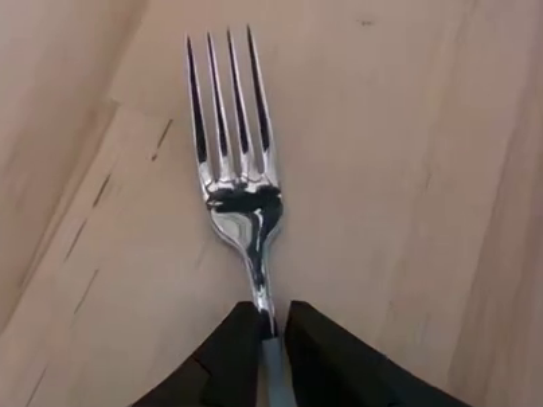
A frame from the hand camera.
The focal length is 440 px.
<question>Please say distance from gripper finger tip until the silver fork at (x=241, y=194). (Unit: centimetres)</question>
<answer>3.2</answer>
